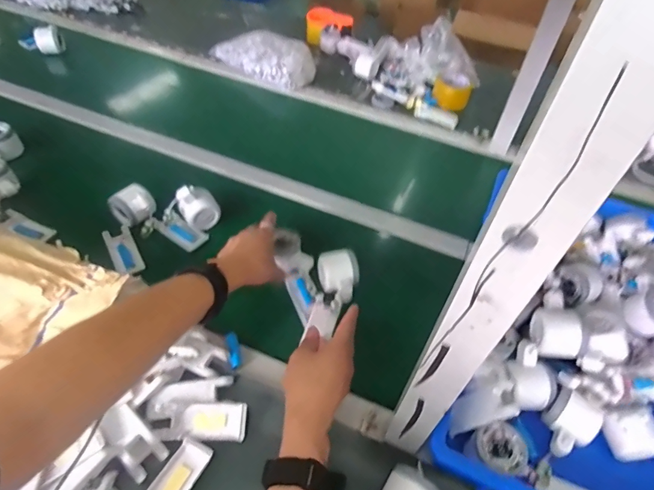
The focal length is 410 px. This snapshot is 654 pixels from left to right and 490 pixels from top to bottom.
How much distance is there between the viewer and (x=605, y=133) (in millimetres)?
156

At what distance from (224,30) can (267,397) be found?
1.450 meters

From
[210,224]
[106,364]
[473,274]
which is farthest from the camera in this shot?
[210,224]

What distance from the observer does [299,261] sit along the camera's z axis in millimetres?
661

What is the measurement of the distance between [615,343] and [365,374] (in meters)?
0.487

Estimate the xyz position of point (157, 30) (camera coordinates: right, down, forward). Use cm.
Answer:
(-59.8, -75.8, 147.6)

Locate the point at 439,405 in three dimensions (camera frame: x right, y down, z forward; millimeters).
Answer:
(104, 148, 371)

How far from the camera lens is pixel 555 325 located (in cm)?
51.3

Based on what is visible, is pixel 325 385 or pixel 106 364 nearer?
pixel 106 364

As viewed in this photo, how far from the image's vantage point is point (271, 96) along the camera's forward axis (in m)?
1.066

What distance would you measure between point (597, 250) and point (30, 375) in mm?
721

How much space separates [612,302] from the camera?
58.8 centimetres

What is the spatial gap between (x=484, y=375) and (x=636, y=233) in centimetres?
42.8

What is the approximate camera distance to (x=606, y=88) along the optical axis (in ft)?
0.479

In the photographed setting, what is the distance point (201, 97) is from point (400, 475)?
3.731 feet

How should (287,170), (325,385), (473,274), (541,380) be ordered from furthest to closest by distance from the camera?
(287,170) → (541,380) → (325,385) → (473,274)

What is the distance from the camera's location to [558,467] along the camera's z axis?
1.565ft

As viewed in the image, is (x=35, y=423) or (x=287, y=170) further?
(x=287, y=170)

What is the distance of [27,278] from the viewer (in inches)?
19.52

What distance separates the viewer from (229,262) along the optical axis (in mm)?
516

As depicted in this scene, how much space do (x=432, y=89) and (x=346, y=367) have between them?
891 millimetres

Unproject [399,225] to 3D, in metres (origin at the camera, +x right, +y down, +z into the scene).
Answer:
(0.157, -0.042, 0.873)
